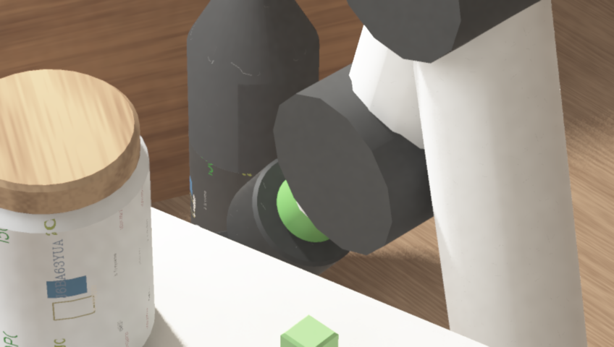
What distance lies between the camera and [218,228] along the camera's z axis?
68.35 inches

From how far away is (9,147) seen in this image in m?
0.967

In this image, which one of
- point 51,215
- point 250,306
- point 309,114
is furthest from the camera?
point 309,114

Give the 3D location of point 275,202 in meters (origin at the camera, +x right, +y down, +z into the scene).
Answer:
(-0.017, 0.016, 1.398)

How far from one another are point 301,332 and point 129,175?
105mm

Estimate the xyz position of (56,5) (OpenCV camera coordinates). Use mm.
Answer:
(-173, -116, 1750)

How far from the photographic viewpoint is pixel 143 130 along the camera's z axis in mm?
1852

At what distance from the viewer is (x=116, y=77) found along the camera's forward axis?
1.811 m

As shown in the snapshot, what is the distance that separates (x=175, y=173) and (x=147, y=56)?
11.9 centimetres

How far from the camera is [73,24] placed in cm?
176.6

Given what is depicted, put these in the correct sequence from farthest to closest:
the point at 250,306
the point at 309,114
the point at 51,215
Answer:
1. the point at 309,114
2. the point at 250,306
3. the point at 51,215

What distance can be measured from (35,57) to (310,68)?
0.222m

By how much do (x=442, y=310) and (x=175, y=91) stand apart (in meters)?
0.250

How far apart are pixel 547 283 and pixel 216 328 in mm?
249

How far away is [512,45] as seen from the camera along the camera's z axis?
117.1 cm

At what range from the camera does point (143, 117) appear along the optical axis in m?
1.844

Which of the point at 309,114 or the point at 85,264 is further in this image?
the point at 309,114

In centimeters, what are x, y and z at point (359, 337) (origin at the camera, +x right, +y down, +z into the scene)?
(2.2, 6.8, 104.5)

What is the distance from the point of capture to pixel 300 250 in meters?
1.394

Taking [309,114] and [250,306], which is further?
[309,114]

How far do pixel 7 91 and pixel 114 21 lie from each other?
789 millimetres

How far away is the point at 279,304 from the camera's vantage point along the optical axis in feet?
3.476

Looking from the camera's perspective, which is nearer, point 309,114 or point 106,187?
point 106,187
